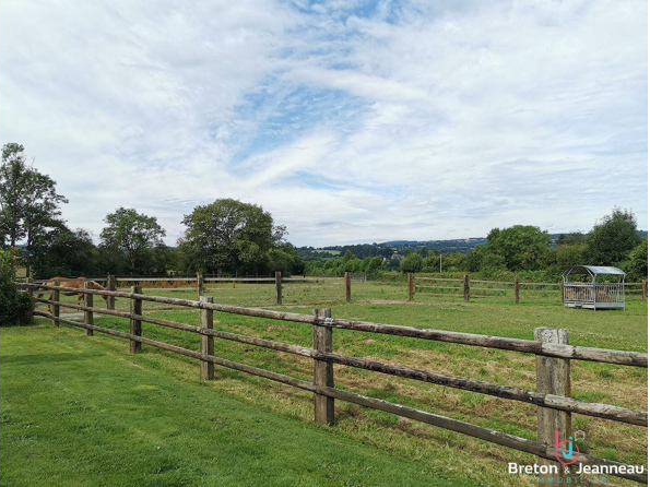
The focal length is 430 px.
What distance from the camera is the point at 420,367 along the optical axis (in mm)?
6888

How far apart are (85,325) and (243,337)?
627 centimetres

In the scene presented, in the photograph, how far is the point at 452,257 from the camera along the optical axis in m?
73.5

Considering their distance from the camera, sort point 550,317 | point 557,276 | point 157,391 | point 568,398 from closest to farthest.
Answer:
1. point 568,398
2. point 157,391
3. point 550,317
4. point 557,276

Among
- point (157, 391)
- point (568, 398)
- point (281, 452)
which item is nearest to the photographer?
point (568, 398)

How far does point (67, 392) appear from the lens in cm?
523

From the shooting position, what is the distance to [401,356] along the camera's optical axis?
7532mm

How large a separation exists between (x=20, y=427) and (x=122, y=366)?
9.77 ft

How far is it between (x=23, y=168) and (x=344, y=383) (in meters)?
43.8

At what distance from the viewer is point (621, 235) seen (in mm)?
47002

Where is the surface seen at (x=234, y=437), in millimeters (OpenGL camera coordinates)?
(-850, -1818, -4016)

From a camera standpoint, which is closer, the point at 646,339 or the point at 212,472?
the point at 212,472

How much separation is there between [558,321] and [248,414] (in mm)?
12589

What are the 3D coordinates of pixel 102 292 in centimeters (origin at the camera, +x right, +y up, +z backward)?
(-487, -107, -936)

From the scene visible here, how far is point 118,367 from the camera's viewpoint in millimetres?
6850

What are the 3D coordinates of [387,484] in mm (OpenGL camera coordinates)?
(470, -1820, -3242)

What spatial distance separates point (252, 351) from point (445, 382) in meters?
5.25

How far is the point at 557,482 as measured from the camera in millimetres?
3119

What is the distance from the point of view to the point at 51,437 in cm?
384

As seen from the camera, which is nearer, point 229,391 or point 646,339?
point 229,391

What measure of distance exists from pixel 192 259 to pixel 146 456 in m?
50.3

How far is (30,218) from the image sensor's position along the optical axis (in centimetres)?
3865
